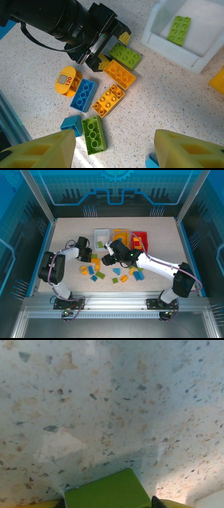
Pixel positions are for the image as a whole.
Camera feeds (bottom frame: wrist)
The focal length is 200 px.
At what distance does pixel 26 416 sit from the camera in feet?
0.20

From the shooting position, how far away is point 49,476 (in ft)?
0.25

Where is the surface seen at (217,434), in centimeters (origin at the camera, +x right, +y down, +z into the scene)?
(5.2, 0.5, 10.1)

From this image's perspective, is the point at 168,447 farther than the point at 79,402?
Yes

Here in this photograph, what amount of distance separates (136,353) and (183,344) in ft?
0.05

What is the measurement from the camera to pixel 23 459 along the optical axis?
67 mm

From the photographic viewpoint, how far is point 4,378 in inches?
2.05

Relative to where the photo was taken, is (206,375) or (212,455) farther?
(212,455)

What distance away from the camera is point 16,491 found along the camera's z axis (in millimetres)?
74

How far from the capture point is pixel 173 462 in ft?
0.33

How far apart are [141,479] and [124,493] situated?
21 mm

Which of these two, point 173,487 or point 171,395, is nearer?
point 171,395

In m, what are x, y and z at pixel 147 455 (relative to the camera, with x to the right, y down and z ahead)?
(0.016, 0.014, 0.090)

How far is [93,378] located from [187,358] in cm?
3.3

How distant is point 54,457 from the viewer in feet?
0.24

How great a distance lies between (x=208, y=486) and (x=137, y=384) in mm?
98

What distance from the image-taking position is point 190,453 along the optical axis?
0.10 meters
